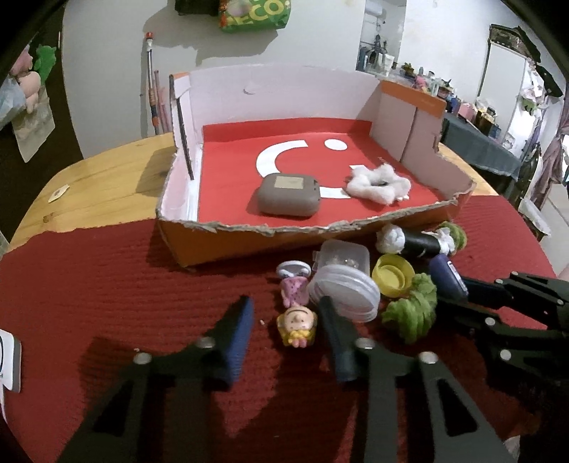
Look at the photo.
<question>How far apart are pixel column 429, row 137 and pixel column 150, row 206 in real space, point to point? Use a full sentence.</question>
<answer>A straight line from pixel column 429, row 137 to pixel column 150, row 206 would be 325 mm long.</answer>
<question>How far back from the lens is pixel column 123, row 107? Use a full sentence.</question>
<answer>Looking through the camera, pixel column 123, row 107 is about 776 mm away.</answer>
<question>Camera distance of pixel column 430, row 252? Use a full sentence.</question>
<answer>The picture puts pixel column 430, row 252 at a depth of 132 mm.</answer>
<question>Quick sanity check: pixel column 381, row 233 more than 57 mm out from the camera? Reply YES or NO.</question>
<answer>YES.</answer>
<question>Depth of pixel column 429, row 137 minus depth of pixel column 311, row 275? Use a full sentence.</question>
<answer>Along the optical axis, pixel column 429, row 137 is offset behind pixel column 311, row 275 by 63 mm.</answer>
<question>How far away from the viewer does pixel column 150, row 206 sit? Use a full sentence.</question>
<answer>The distance from the camera to pixel column 150, row 206 is 186 mm.</answer>
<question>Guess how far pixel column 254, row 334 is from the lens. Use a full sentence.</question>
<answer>Along the camera's viewing axis, pixel column 254, row 334 is 115 mm out.</answer>
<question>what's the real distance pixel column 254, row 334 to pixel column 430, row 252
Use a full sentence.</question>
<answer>A string stretched from pixel column 254, row 334 to pixel column 430, row 252 would measure 131 mm.</answer>
